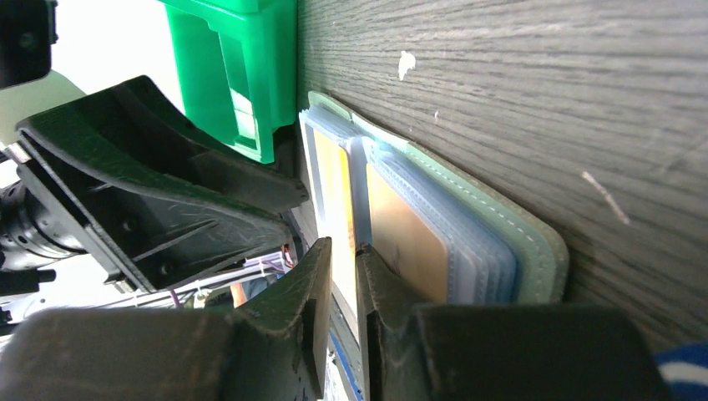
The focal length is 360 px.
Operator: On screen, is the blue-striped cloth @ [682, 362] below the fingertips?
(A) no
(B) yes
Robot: B
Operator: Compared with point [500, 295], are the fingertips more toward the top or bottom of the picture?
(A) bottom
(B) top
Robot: B
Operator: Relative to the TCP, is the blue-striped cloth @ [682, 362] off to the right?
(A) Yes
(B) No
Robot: A
